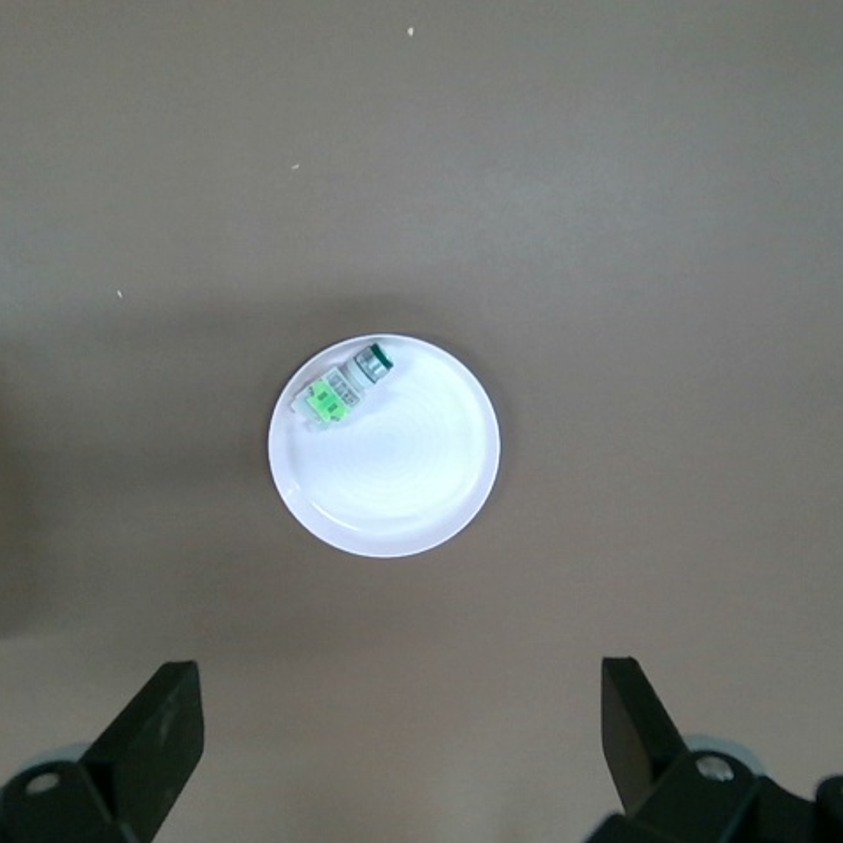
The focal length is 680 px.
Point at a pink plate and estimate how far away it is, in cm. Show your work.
Position in the image: (385, 446)
Edges: (303, 365), (464, 527)
Size in the image = √((464 - 303)² + (527 - 365)²) = 228 px
Physical size ≈ 18.6 cm
Depth = focal length × physical size / size in the image = 680 × 18.6 / 228 = 55.5 cm
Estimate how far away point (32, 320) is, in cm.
52.4
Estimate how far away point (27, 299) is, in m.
0.52
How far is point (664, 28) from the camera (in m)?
0.50
